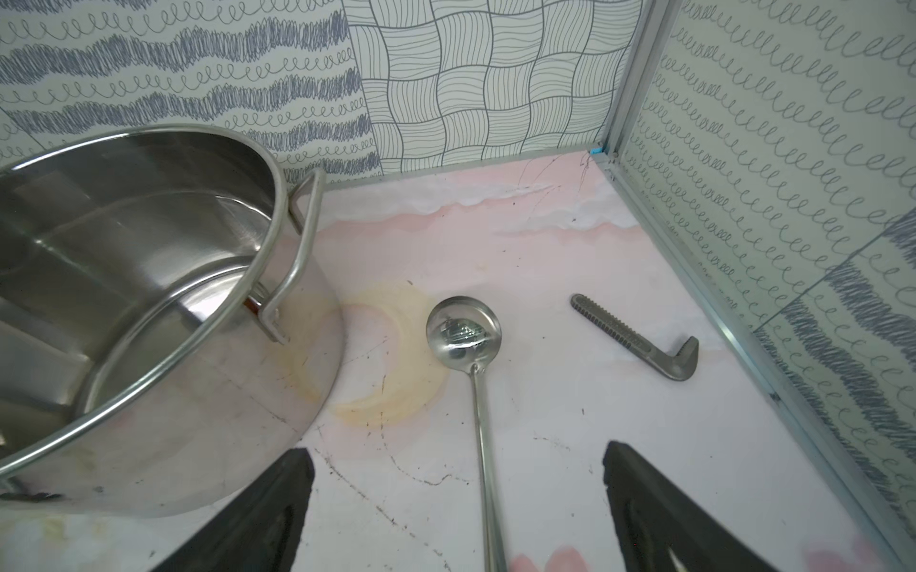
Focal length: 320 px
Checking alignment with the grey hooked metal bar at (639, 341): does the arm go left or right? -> right
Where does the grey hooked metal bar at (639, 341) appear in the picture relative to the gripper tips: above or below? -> above
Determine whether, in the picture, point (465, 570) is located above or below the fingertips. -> below
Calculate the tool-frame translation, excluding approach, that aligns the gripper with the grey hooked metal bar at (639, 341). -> right: 0.182 m, down: 0.105 m
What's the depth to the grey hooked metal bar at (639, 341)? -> roughly 0.318 m
